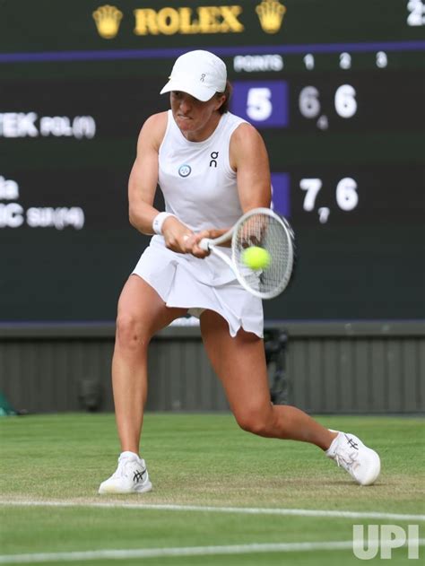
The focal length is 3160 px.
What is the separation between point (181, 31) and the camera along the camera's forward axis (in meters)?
24.3

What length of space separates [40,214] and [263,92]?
6.55 ft

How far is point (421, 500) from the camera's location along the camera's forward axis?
469 inches

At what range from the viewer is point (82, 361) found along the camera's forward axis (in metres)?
25.2

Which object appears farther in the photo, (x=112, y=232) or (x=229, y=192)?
(x=112, y=232)

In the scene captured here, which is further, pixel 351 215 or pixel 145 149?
pixel 351 215

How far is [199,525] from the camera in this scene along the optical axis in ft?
34.3

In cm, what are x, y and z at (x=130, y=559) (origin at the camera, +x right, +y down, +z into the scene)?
(-24, 79, 908)

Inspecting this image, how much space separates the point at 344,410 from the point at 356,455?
434 inches

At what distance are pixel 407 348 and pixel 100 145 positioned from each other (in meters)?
2.82

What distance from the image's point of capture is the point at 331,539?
9820mm

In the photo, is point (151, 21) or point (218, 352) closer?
point (218, 352)

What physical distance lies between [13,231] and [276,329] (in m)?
2.18

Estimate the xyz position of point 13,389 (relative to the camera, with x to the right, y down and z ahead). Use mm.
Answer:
(-1594, 857, 25406)

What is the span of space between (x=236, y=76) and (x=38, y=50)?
1686 mm

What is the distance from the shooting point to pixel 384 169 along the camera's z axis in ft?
77.4

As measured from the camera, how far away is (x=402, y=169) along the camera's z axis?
2356 cm

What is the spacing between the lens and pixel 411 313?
78.3 ft

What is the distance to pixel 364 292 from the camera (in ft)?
78.2

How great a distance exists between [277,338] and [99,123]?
7.08 feet

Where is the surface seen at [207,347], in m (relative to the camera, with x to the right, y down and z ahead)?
(-0.02, 0.28, 13.59)
